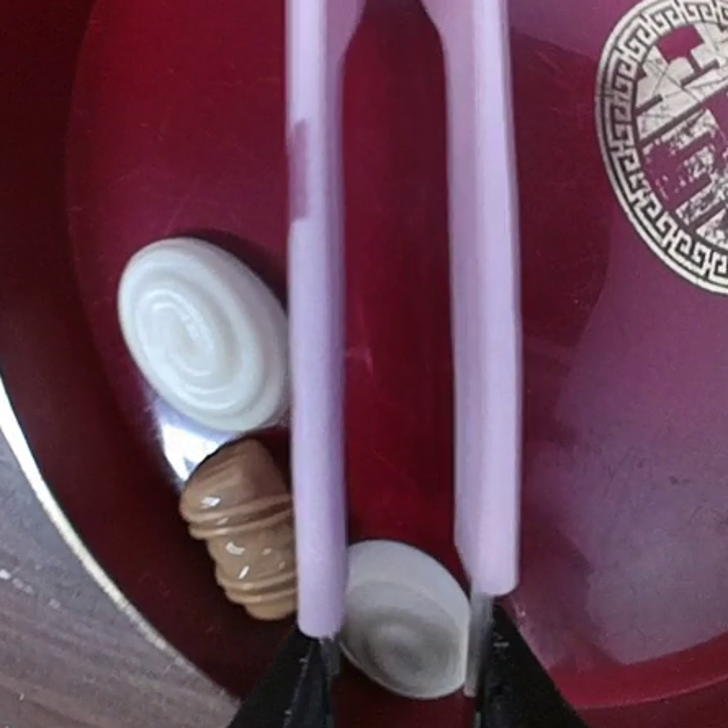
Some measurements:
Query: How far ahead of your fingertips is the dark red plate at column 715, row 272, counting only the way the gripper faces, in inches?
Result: Roughly 1.4 inches.
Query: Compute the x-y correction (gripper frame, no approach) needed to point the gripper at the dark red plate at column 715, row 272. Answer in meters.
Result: Right: 0.065 meters; up: 0.058 meters.
